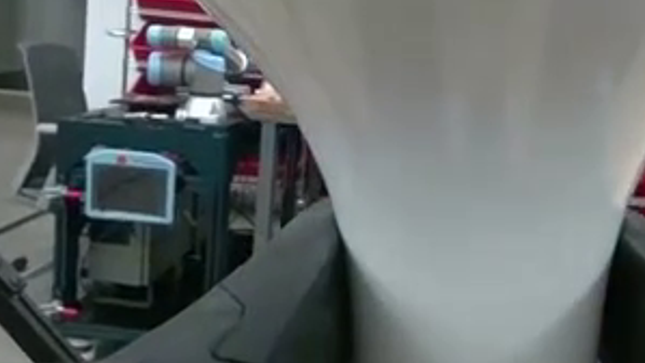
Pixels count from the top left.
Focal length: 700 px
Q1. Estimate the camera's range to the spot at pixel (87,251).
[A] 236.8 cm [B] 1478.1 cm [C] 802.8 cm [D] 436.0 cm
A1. A

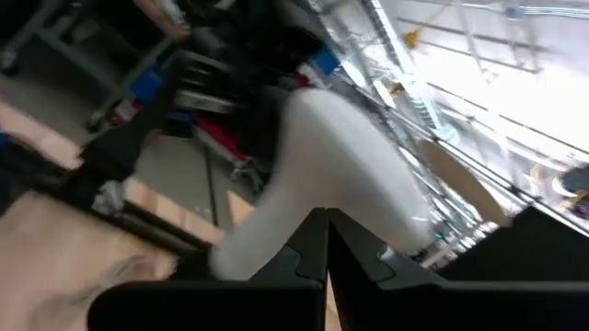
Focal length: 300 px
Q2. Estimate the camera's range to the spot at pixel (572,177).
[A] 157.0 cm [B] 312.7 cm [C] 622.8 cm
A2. B

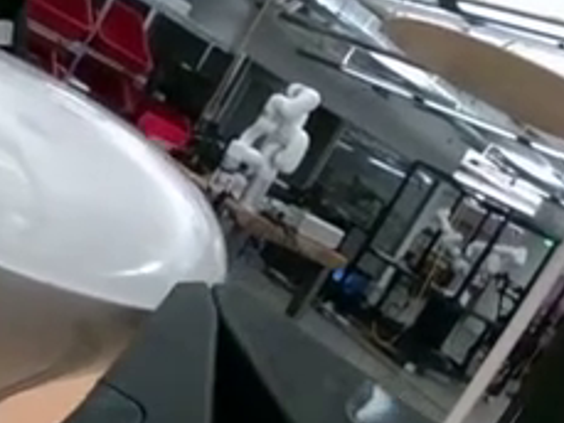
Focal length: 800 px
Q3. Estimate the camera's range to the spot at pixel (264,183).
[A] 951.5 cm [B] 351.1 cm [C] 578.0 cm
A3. B

